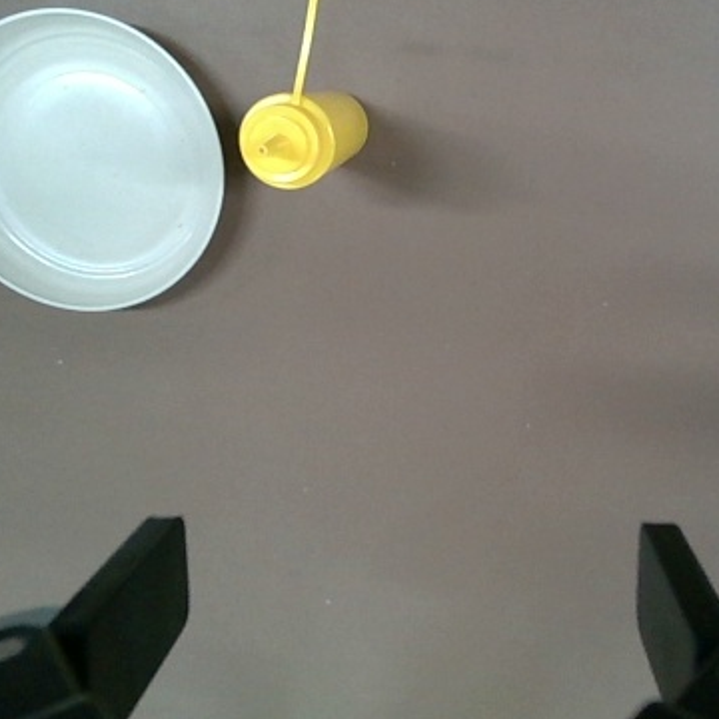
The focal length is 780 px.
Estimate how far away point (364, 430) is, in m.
0.56
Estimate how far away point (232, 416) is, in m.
0.56
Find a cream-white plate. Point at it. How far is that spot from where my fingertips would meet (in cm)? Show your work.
Where the fingertips would meet: pixel (419, 540), depth: about 16.4 cm
Cream-white plate: pixel (72, 146), depth: about 51.8 cm
Forward = object depth - fingertip depth = 51.8 - 16.4 = 35.4 cm
Right of the fingertips: about -25.7 cm
Down from the fingertips: about -13.5 cm
Straight-line distance = sqrt(forward^2 + right^2 + down^2) = sqrt(35.4^2 + (-25.7)^2 + (-13.5)^2) = 45.8 cm
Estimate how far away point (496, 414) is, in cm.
55.7
